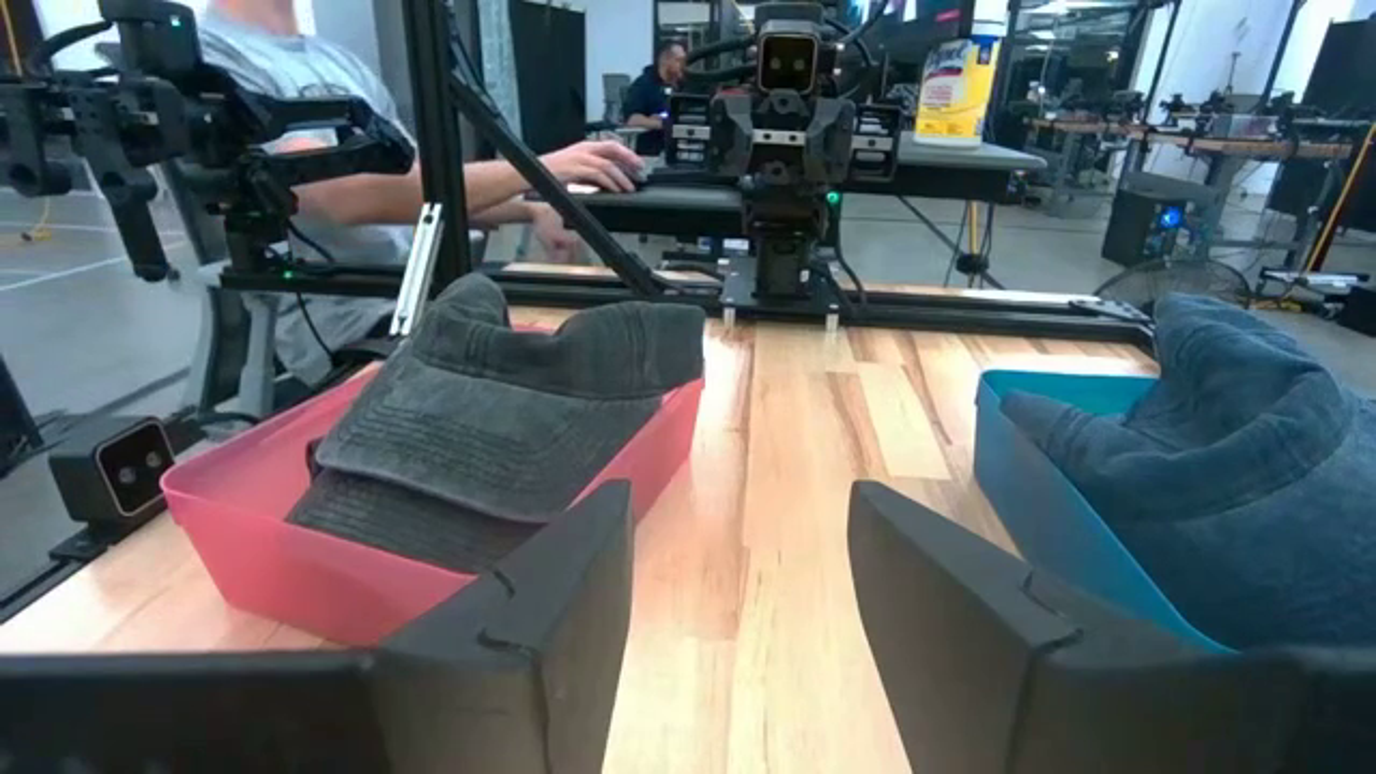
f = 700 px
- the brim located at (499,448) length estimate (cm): 12.3
